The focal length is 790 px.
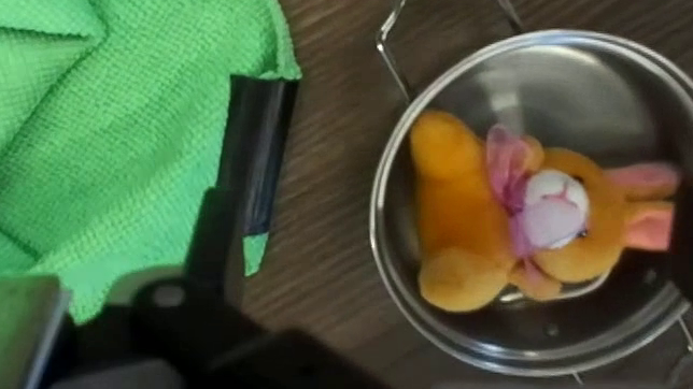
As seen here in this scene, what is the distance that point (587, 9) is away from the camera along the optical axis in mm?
223

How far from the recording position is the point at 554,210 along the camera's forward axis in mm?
185

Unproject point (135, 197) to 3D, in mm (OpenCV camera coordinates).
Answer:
(-58, 1, 217)

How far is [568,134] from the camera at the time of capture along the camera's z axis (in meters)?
0.220

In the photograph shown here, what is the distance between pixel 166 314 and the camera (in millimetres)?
110

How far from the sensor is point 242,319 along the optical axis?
0.357 feet

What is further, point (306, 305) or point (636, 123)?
point (306, 305)

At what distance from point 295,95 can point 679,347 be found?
148mm

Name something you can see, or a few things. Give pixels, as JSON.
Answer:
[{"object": "shiny metal pot", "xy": [381, 244]}]

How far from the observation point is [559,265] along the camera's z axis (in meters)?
0.192

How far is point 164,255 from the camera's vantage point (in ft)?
0.754

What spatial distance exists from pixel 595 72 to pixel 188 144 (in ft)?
0.370

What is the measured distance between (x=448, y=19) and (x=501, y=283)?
7.6cm

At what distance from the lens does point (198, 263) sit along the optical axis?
4.97 inches

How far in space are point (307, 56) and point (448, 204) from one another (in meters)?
0.062

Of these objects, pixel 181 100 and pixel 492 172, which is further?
pixel 181 100

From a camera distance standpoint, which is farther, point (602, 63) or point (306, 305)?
point (306, 305)

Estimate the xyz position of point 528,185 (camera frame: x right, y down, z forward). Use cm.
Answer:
(4.3, -0.2, 18.8)
